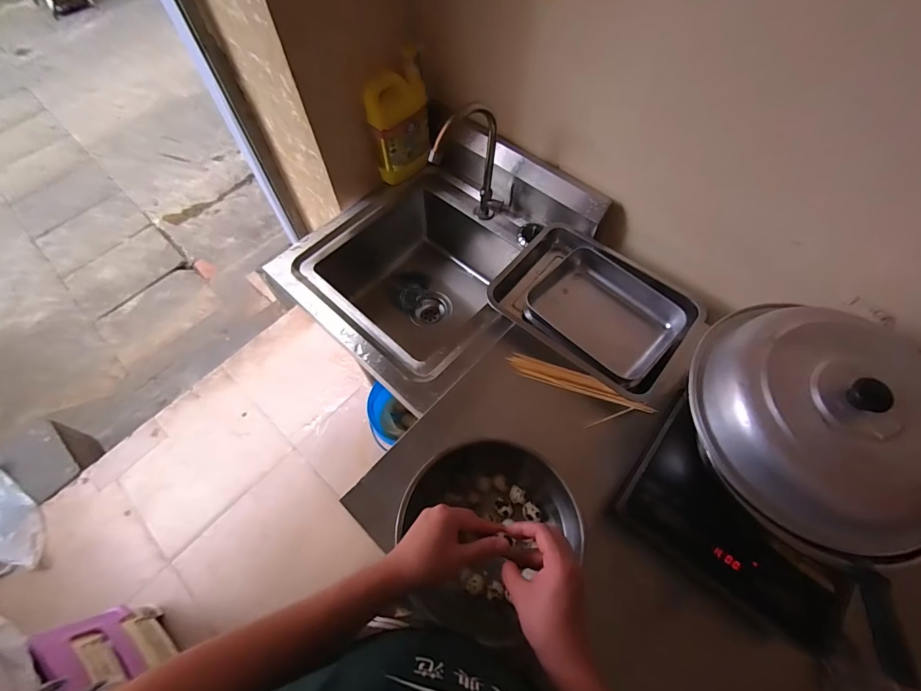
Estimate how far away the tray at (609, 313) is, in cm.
79.4
